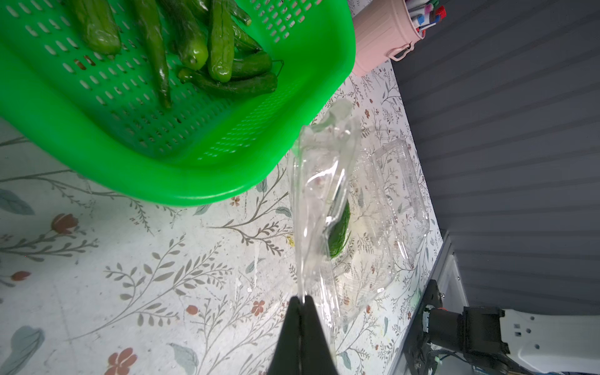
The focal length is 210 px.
> Not the pixel distance, the real one: how far is the spot at x=377, y=216 from the spot at x=206, y=110? In centimetres, please.
They're about 32.4 centimetres apart.
> Which of the spot at x=124, y=227 and the spot at x=377, y=216 is at the greater distance from the camera?
The farther one is the spot at x=377, y=216.
> Which is the closer of the two, the spot at x=544, y=325 or the spot at x=206, y=110?
The spot at x=206, y=110 is closer to the camera.
> dist the spot at x=124, y=227 to the spot at x=544, y=325? In centimetres, please.
54.2 centimetres
> I want to know how far the spot at x=257, y=266 is from the camera. In centimetres, please.
Roughly 21.6 centimetres.
> I wonder if the spot at x=109, y=290 is further away from the camera than the spot at x=450, y=195. Answer yes or no.
no
